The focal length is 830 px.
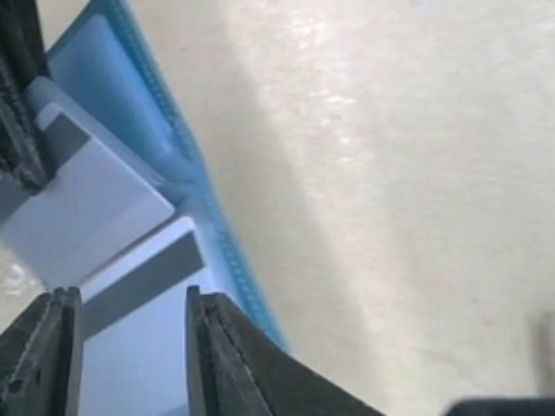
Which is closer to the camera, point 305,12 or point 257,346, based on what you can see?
point 257,346

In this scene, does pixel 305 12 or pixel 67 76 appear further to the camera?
pixel 305 12

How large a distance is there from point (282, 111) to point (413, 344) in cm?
10.1

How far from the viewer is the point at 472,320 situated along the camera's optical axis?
31.0 centimetres

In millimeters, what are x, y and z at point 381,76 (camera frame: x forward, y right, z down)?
(333, 40, -52)

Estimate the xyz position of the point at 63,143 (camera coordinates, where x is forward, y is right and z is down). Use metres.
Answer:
(0.266, -0.071, -0.021)

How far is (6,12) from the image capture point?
23.9cm

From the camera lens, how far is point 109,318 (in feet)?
0.97

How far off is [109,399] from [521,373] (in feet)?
0.47

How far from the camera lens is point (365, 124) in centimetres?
32.9

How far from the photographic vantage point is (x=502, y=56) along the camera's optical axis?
12.92 inches

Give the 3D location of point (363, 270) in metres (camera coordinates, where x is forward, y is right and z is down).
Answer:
(0.318, 0.031, 0.023)

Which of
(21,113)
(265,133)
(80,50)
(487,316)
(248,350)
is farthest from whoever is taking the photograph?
(265,133)

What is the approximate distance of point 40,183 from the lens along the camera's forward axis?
276mm

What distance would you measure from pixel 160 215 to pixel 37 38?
7.1 cm

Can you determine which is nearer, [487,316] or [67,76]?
[67,76]

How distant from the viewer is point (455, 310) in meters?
0.31

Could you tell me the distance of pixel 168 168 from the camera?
27.1cm

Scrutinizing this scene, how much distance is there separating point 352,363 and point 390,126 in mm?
91

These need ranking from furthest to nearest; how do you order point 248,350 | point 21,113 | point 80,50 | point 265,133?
point 265,133, point 80,50, point 21,113, point 248,350

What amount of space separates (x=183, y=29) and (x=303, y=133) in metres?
0.07

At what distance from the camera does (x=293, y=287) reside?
320mm

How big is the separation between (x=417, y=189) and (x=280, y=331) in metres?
0.07
